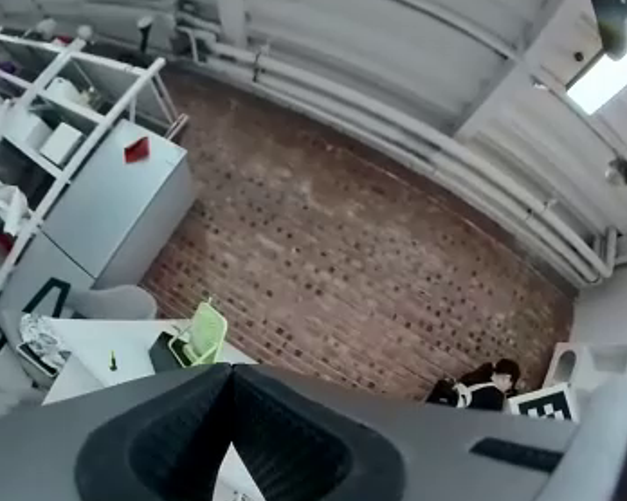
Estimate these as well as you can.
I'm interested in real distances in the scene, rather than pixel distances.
Any idea how far pixel 390,132 is from pixel 429,291?
=> 118 cm.
Any idea how far pixel 393,323 is from pixel 60,119?
=> 312 cm.
Any idea how far pixel 422,296 is from pixel 2,114?
=> 356 cm.
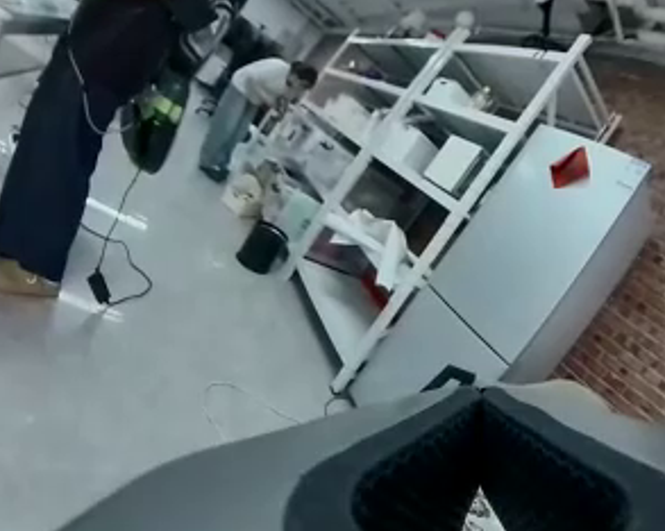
Any idea how far pixel 368,128 is from pixel 393,3?
=> 306 cm.
Any idea how far pixel 525,357 is from pixel 180,237?
=> 192 cm.
Any idea how far pixel 182,203 is from pixel 611,85?
=> 298 cm.
